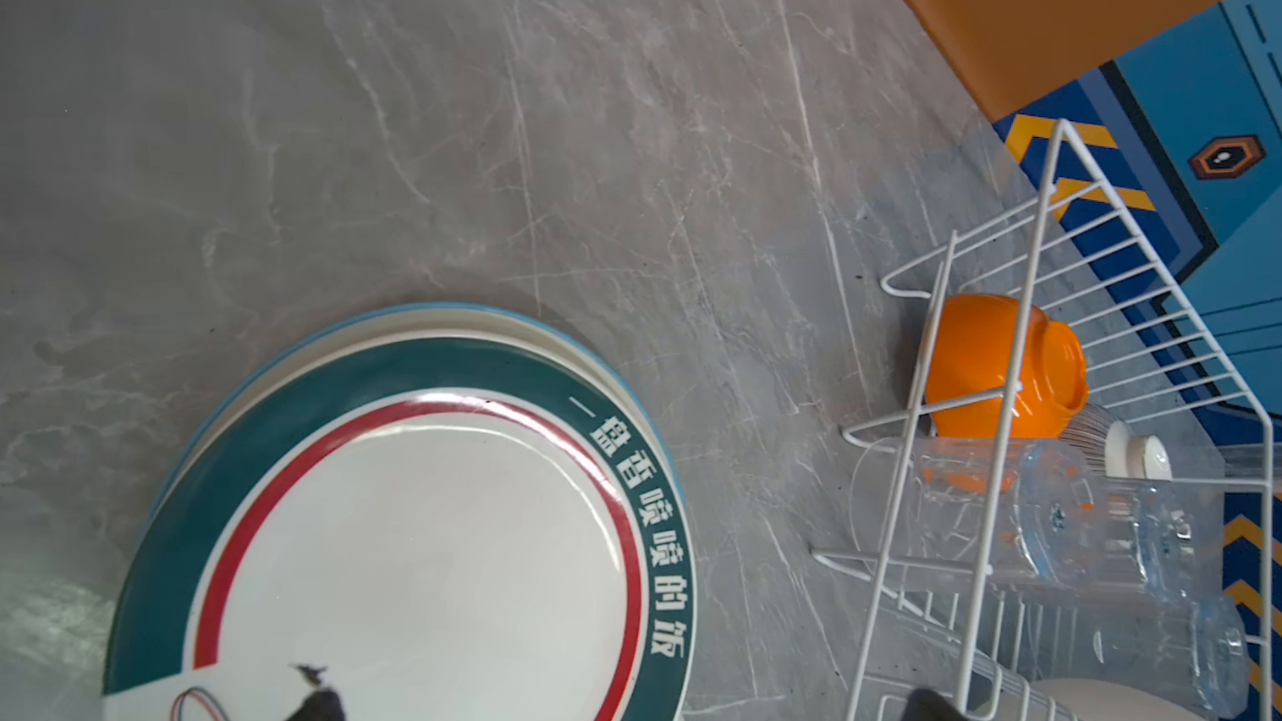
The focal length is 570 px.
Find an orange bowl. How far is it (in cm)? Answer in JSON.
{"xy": [977, 321], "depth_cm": 35.5}
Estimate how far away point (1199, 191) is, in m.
0.530
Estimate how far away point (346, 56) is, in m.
0.240
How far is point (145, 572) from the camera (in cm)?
16.3
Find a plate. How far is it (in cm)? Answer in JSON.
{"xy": [419, 516], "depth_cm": 21.9}
